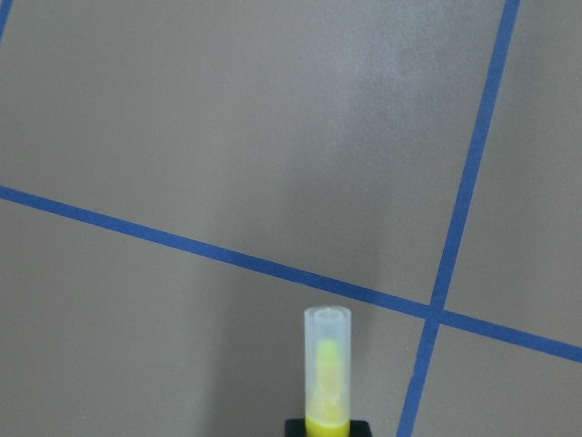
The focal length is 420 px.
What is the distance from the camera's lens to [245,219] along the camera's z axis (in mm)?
318

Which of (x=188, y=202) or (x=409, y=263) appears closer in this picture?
(x=409, y=263)

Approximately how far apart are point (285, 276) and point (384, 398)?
0.11 m

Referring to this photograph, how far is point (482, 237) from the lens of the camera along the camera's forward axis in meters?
0.29

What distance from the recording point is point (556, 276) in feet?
0.94

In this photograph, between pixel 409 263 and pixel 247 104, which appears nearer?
pixel 409 263

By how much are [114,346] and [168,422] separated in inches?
2.82

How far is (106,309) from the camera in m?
0.33

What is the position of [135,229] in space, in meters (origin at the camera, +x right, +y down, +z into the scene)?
(-0.122, 0.010, 0.328)

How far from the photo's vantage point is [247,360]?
0.31m

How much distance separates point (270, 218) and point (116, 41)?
19.3 cm

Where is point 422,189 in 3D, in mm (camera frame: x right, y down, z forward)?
(94, -19, 302)

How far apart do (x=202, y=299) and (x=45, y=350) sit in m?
0.14

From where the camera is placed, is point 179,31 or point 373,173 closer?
point 373,173

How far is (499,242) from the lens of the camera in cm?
29.3

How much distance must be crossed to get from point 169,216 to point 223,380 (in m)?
0.13

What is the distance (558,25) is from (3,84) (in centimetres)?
43.7

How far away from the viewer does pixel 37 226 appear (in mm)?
339

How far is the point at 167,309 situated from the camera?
12.65 inches

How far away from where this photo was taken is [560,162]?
11.45 inches

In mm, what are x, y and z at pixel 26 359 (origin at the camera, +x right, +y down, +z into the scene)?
(-211, 114, 334)
